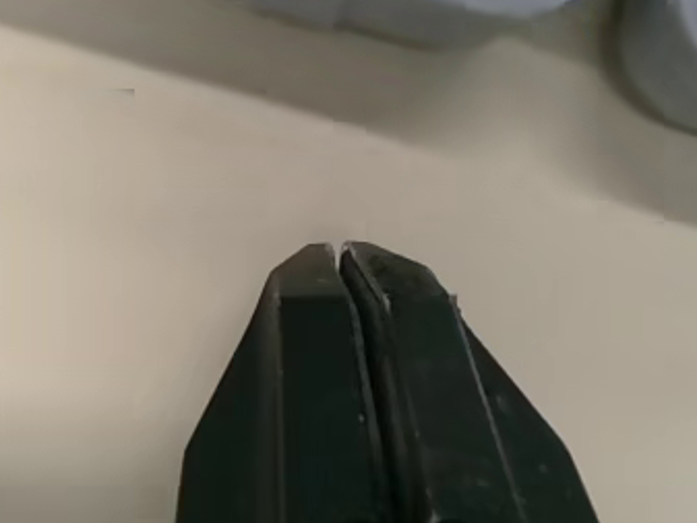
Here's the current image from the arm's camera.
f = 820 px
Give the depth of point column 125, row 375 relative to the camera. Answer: ~9.9 cm
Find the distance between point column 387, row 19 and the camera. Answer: ~10.1 cm
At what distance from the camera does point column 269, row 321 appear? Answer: ~8.0 cm
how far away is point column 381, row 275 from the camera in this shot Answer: ~8.7 cm
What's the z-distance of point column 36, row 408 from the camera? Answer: ~9.7 cm
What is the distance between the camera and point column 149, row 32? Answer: ~10.4 cm
